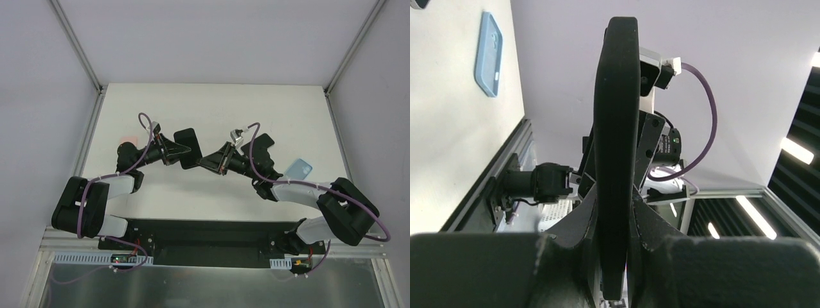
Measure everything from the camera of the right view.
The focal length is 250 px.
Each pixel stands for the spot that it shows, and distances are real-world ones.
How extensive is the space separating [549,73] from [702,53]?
0.46 meters

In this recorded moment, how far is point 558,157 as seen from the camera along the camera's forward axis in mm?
895

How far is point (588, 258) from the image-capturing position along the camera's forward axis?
6.8 centimetres

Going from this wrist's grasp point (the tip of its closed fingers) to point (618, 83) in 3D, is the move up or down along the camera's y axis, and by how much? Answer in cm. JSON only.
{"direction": "up", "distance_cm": 3.7}

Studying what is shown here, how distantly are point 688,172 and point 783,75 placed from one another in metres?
0.44

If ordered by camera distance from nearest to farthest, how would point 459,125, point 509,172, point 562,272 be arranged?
point 562,272 → point 459,125 → point 509,172

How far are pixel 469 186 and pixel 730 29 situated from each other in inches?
30.48

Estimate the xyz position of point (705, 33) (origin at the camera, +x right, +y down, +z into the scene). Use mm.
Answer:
(258, -359, 723)

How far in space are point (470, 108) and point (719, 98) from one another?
2.337ft

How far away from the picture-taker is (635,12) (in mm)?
693

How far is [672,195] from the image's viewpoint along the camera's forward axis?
1.859ft

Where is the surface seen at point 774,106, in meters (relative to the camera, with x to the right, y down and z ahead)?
(0.533, -0.172, 0.839)

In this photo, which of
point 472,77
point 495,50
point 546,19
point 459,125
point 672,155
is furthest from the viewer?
point 546,19

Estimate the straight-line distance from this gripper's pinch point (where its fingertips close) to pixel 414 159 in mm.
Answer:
273

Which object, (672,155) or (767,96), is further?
(767,96)

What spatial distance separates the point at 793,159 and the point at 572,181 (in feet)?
7.89

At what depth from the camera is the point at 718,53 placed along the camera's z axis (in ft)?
2.46

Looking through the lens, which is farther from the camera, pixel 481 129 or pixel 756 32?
pixel 756 32

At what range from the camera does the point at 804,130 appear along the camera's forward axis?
2.15m

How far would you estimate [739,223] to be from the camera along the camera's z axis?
114.61 inches

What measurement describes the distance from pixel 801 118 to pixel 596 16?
2271 mm

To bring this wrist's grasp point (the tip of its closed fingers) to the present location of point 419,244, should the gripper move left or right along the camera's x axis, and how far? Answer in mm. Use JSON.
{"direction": "left", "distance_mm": 25}

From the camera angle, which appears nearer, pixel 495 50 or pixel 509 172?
pixel 495 50

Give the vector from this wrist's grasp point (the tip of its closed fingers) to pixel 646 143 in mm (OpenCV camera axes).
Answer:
(31, -31, 100)

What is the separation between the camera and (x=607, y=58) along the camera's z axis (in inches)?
2.67

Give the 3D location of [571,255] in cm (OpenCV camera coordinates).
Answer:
(-0.8, 1.7, 4.4)

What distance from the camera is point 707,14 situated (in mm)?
701
